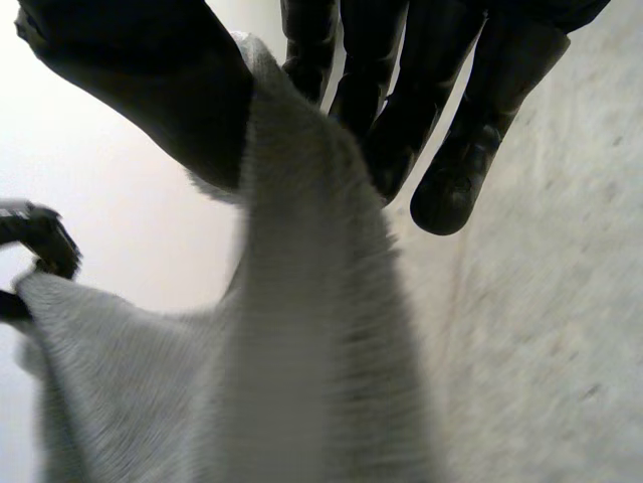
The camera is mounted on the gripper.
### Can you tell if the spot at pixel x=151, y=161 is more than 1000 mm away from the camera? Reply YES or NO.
NO

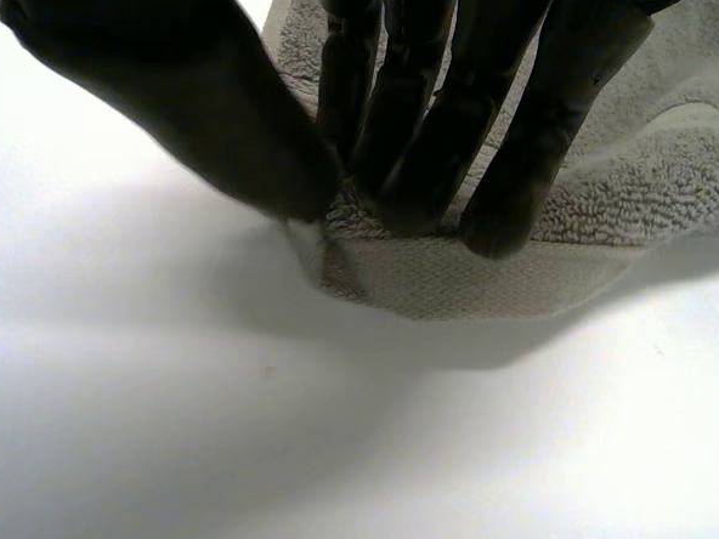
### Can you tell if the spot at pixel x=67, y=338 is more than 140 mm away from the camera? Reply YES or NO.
NO

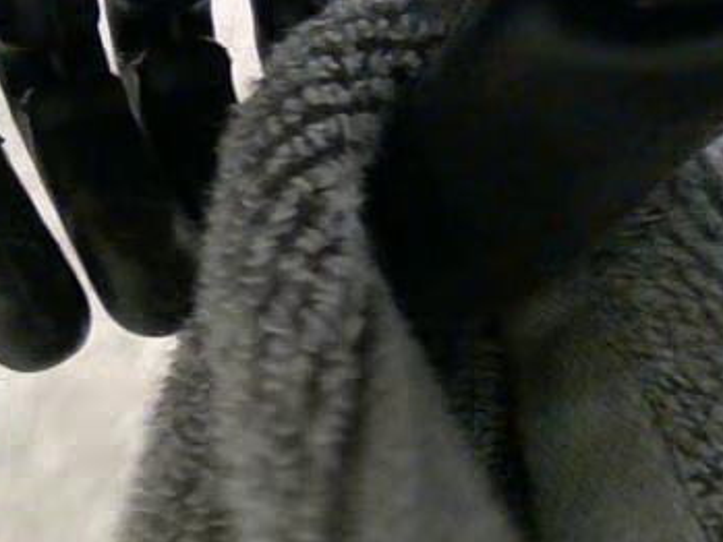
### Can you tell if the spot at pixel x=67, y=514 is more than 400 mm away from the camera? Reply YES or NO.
YES

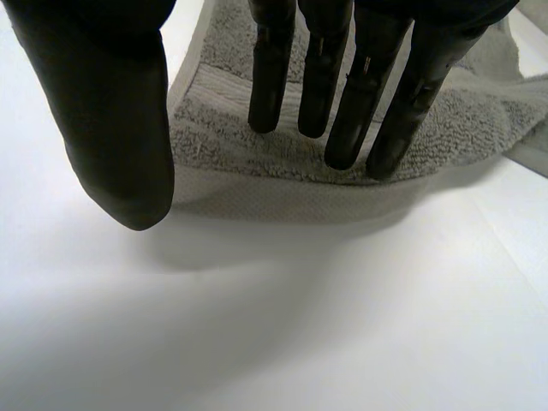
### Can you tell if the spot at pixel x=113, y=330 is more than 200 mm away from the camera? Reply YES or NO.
NO

